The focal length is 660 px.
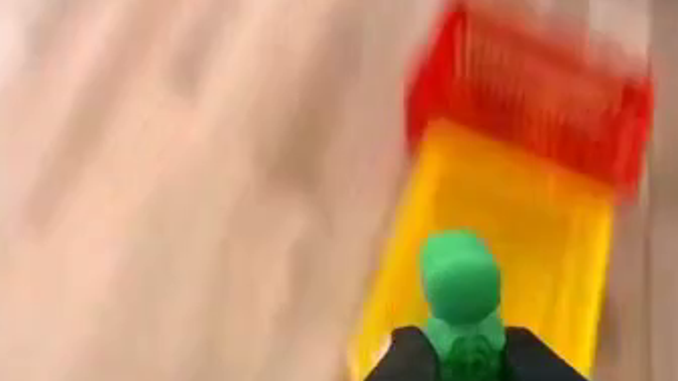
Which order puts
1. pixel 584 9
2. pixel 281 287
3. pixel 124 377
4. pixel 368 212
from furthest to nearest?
pixel 584 9, pixel 368 212, pixel 281 287, pixel 124 377

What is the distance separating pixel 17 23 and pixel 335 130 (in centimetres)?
21.2

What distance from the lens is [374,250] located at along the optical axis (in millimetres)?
395

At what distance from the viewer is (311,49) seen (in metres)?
0.47

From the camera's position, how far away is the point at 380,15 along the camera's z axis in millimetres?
502

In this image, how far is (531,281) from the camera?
0.39m

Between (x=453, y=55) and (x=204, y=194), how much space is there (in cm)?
19.6

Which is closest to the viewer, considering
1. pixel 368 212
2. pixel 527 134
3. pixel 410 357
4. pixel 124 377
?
pixel 410 357

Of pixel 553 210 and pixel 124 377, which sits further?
pixel 553 210

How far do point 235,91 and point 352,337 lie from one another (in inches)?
7.18

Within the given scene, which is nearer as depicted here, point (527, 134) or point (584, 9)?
point (527, 134)

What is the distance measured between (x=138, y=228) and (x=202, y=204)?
0.04 m

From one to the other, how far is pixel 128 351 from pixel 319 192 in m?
0.14

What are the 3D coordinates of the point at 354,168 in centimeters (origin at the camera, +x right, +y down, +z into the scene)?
(1.1, -1.4, 42.5)

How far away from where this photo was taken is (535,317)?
0.38 metres

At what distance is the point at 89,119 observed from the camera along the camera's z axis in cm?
41.3

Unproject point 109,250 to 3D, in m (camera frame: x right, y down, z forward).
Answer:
(-0.125, 0.034, 0.370)

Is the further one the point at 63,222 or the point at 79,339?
the point at 63,222

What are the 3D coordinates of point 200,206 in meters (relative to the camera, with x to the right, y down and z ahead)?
(-0.080, 0.010, 0.394)

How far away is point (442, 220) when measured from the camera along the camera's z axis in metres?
0.40

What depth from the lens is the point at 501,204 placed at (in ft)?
1.28

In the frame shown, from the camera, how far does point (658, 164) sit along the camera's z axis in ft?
1.54

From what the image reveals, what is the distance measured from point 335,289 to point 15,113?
21.6cm
